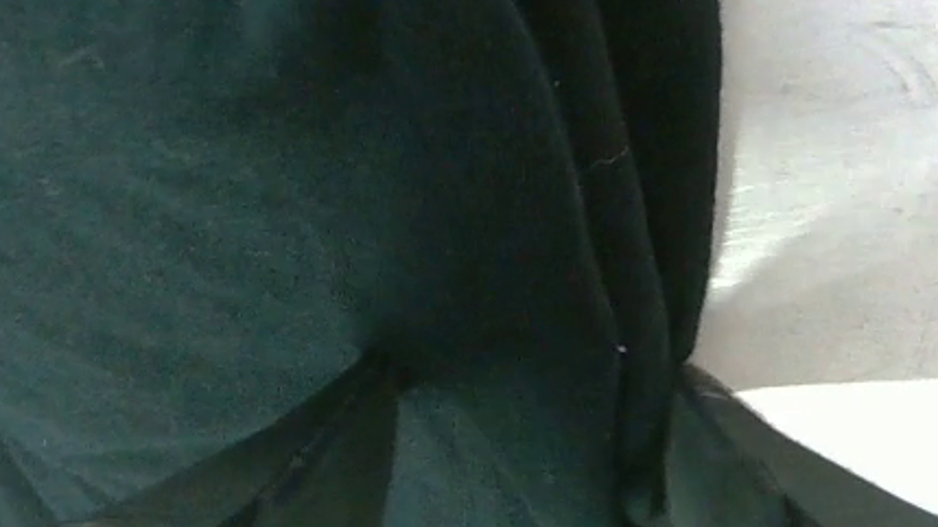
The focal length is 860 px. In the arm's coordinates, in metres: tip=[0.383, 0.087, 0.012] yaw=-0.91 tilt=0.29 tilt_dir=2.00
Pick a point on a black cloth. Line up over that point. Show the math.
Black cloth: at (274, 64)
Spot straight below the gripper: (527, 378)
Offset right in the image ≈ -0.033 m
Offset up in the image ≈ 0.059 m
Image right, in the arm's axes = (cos(yaw), sin(yaw)) = (cos(-0.91), sin(-0.91)) = (0.614, -0.790)
Image up, in the arm's axes = (-sin(yaw), cos(yaw)) = (0.790, 0.614)
Move = offset right × image right + offset up × image up = -0.033 × (0.614, -0.790) + 0.059 × (0.790, 0.614) = (0.026, 0.062) m
Target = tip + move = (0.383, 0.087) + (0.026, 0.062) = (0.409, 0.149) m
Distance to move = √(0.026² + 0.062²) = 0.067 m
Lined up to begin with (within 0.02 m)? 0.067 ≥ 0.02, so no
